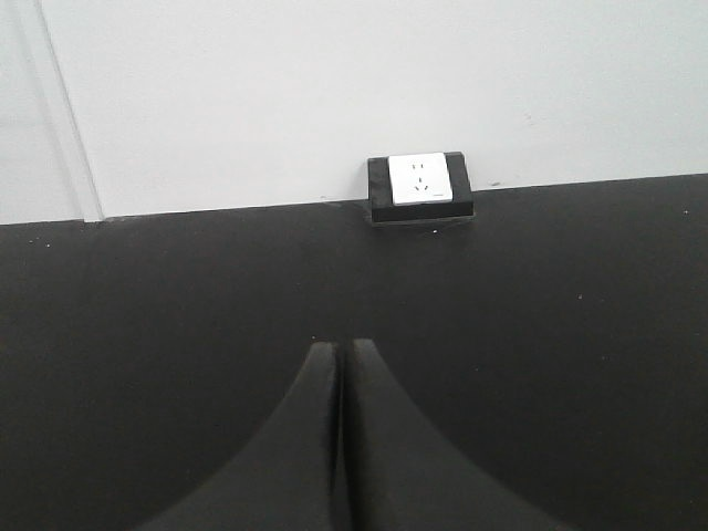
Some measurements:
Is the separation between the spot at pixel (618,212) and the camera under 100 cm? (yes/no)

yes

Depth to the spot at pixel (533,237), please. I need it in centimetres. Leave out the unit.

71.4

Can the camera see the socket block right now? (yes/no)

yes

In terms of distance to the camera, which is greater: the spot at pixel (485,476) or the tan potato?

tan potato not visible

